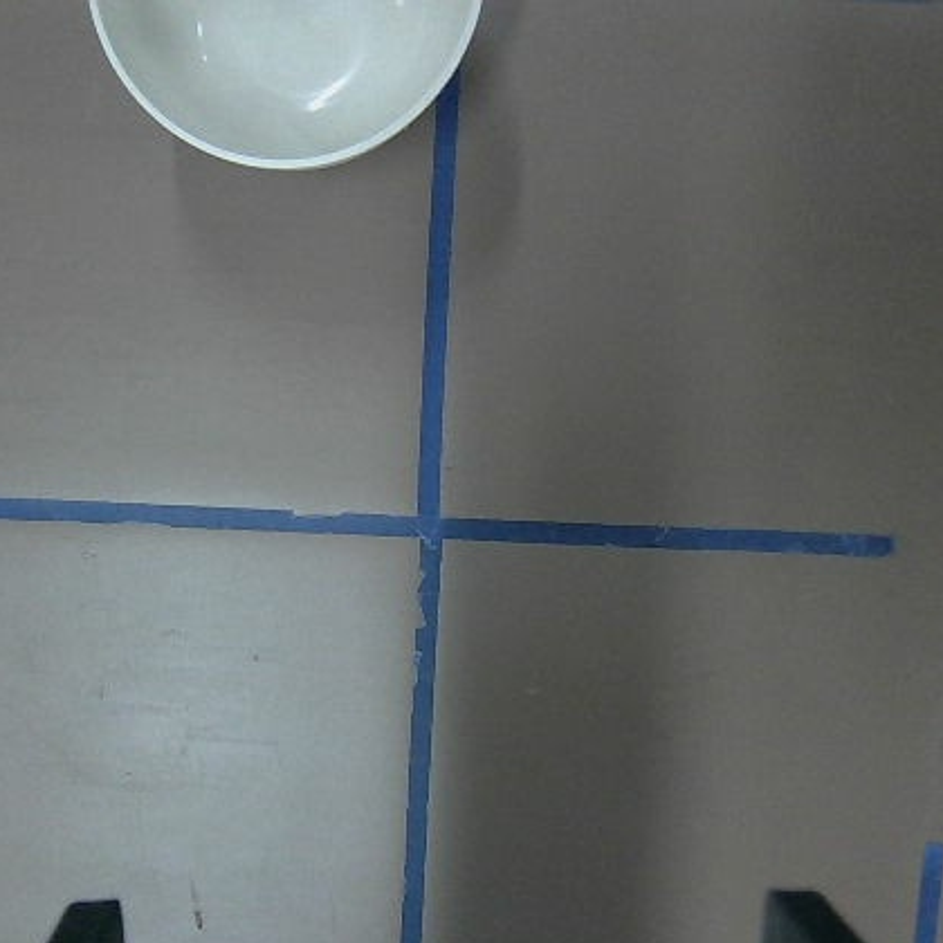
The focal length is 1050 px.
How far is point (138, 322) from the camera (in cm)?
47.1
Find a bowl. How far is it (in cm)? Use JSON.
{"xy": [272, 84], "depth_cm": 45.4}
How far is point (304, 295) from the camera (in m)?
0.466
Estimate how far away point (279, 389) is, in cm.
47.3
